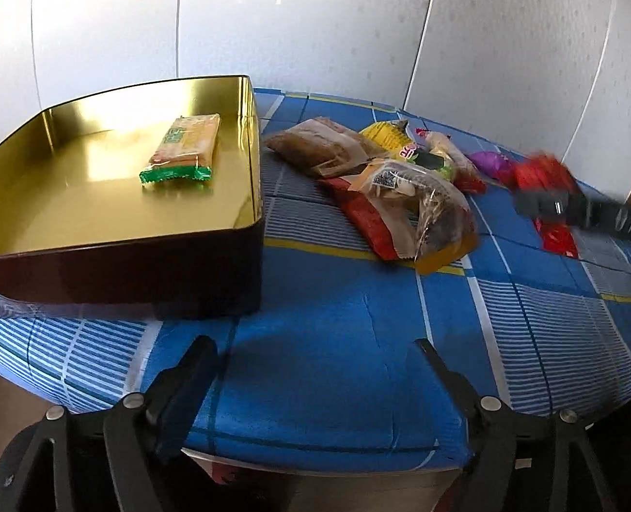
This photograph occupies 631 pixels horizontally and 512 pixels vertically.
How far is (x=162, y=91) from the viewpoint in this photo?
265mm

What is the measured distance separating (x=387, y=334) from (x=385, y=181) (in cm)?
8.7

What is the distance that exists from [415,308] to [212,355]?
10.3 centimetres

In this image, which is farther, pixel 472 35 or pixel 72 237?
pixel 472 35

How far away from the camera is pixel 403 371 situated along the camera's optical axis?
0.12m

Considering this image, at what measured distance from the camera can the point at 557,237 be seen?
220mm

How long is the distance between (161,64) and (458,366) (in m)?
0.57

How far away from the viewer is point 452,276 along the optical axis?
0.17 metres

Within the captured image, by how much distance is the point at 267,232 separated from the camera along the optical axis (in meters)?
0.18

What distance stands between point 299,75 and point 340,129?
248 mm

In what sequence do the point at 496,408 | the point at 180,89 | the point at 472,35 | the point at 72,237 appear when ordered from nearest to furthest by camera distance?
the point at 496,408 < the point at 72,237 < the point at 180,89 < the point at 472,35

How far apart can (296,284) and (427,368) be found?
0.08m

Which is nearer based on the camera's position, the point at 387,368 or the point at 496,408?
the point at 496,408

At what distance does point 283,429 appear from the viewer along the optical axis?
0.325ft

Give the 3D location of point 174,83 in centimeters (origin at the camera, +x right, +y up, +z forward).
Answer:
(-15.5, 19.3, 26.3)

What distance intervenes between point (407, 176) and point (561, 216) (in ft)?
0.33

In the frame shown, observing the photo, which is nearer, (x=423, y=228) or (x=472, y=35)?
(x=423, y=228)

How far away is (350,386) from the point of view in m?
0.12

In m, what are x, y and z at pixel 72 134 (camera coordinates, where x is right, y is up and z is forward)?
(-0.303, 0.154, 0.257)

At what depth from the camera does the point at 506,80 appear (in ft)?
1.22

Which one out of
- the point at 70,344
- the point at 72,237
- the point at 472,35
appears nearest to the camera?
the point at 70,344

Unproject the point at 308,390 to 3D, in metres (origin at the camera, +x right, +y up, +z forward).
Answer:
(-0.003, -0.054, 0.112)

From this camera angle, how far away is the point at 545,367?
0.420ft
